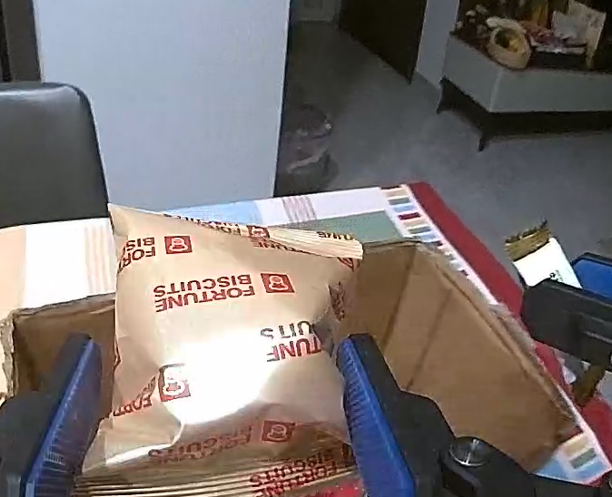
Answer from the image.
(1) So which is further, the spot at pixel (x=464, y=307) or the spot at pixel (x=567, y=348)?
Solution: spot at pixel (x=464, y=307)
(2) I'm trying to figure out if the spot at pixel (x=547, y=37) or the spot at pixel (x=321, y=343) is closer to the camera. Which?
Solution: spot at pixel (x=321, y=343)
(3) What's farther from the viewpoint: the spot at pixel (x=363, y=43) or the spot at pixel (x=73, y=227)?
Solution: spot at pixel (x=363, y=43)
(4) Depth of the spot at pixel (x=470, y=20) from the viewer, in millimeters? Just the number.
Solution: 2230
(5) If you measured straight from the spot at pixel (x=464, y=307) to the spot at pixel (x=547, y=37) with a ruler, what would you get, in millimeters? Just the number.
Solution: 2314
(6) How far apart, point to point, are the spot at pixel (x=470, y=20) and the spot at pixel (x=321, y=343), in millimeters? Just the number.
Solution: 2457
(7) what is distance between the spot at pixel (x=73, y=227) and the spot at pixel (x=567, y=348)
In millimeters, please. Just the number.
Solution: 485
